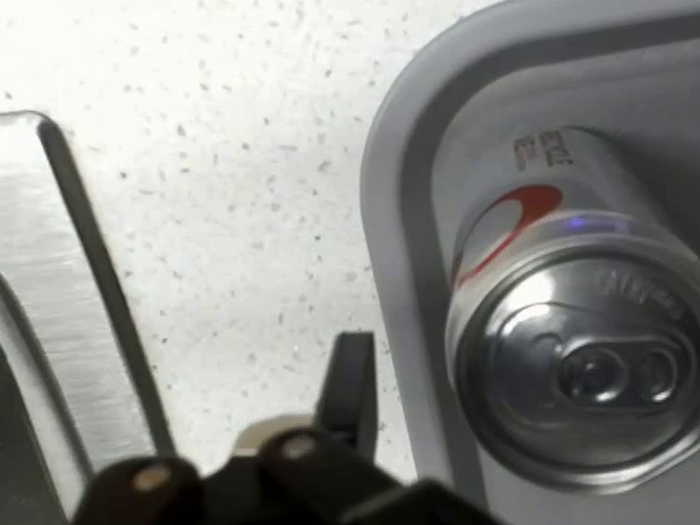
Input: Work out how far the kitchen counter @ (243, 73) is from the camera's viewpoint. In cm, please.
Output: 25
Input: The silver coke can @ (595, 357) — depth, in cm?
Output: 15
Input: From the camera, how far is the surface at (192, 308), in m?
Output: 0.28
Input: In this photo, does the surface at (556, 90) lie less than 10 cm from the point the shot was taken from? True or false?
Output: False
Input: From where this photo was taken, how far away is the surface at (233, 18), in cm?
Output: 25
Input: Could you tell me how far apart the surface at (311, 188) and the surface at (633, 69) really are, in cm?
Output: 10
